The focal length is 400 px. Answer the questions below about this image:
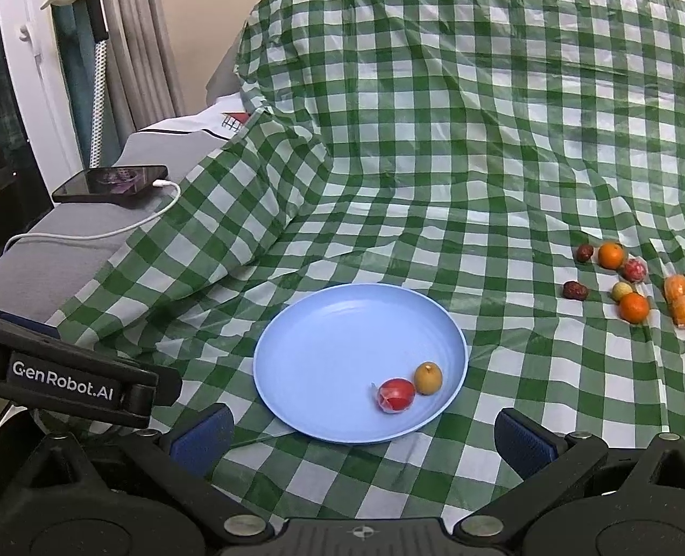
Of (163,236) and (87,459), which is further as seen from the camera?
(163,236)

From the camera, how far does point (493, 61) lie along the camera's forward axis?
0.575 metres

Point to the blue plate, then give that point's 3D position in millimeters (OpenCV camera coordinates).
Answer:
(325, 342), at (-17, 65, 406)

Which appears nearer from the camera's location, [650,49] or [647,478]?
[647,478]

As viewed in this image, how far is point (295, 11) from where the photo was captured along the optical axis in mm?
633

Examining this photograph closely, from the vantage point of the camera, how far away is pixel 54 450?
0.069 meters

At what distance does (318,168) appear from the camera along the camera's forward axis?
687 mm

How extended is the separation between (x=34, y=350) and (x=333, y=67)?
68.3 cm

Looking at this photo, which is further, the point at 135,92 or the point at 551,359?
the point at 135,92

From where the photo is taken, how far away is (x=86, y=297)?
328 millimetres

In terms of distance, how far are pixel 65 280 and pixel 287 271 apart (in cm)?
28.2

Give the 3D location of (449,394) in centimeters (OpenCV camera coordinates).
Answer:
(8.9, 9.7, 31.8)

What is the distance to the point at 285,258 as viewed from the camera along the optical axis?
0.543 metres

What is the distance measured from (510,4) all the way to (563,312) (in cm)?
51.9

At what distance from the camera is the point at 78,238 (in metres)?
0.341

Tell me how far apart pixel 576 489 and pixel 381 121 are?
0.671 metres

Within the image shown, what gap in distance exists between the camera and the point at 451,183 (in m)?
0.624

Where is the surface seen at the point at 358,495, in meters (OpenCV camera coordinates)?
(0.011, 0.165, 0.275)
